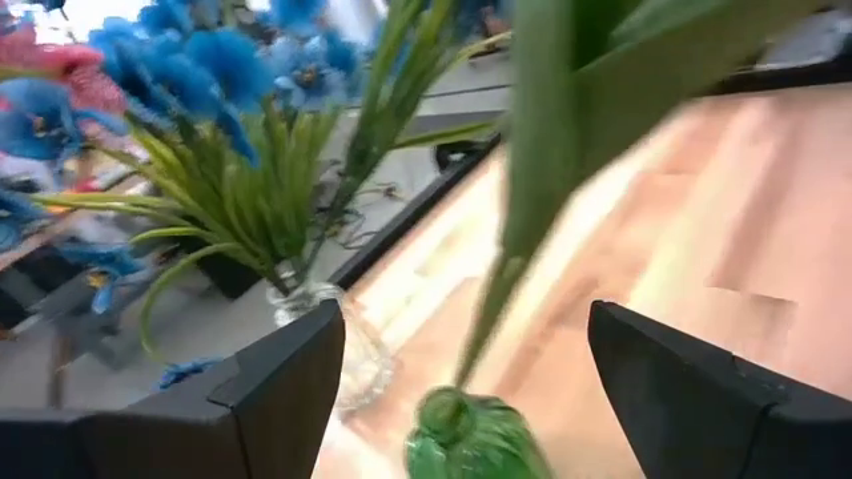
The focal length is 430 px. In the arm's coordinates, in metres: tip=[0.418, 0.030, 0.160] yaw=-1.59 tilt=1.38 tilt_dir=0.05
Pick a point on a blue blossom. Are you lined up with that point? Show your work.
Blue blossom: pixel (220, 51)
Spot straight below the gripper: below the image
Offset right in the image ~ -0.066 m
Offset up in the image ~ 0.097 m
Image right, in the arm's axes = (cos(yaw), sin(yaw)) = (cos(-1.59), sin(-1.59)) = (-0.019, -1.000)
Image up, in the arm's axes = (-sin(yaw), cos(yaw)) = (1.000, -0.019)
Move = offset right * image right + offset up * image up = -0.066 * (-0.019, -1.000) + 0.097 * (1.000, -0.019) = (0.098, 0.064) m
New position = tip + move = (0.418, 0.030) + (0.098, 0.064) = (0.516, 0.094) m
Length of the move = sqrt(0.098**2 + 0.064**2) = 0.117 m
Lined up (within 0.02 m)? 0.117 >= 0.02, so no
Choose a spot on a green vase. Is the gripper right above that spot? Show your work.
Green vase: pixel (471, 441)
Spot straight below the gripper: below the image
Offset right in the image ~ -0.033 m
Offset up in the image ~ 0.042 m
Image right, in the arm's axes = (cos(yaw), sin(yaw)) = (cos(-1.59), sin(-1.59)) = (-0.019, -1.000)
Image up, in the arm's axes = (-sin(yaw), cos(yaw)) = (1.000, -0.019)
Move = offset right * image right + offset up * image up = -0.033 * (-0.019, -1.000) + 0.042 * (1.000, -0.019) = (0.043, 0.032) m
New position = tip + move = (0.418, 0.030) + (0.043, 0.032) = (0.461, 0.062) m
Length of the move = sqrt(0.043**2 + 0.032**2) = 0.054 m
Lined up (within 0.02 m)? 0.054 >= 0.02, so no
